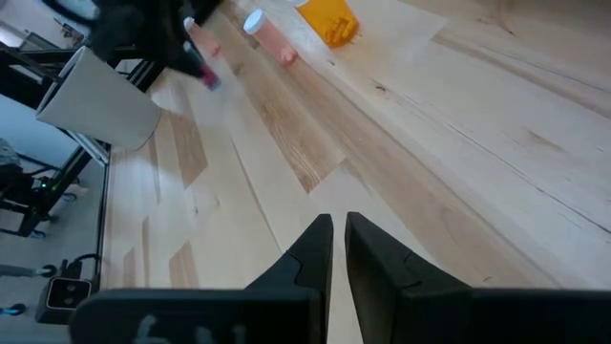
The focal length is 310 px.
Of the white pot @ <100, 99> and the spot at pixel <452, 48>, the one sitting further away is the white pot @ <100, 99>.
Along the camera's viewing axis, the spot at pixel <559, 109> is 165 mm out.
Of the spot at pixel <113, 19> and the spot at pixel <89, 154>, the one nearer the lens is the spot at pixel <113, 19>.
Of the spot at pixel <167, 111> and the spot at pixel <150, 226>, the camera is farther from the spot at pixel <167, 111>.
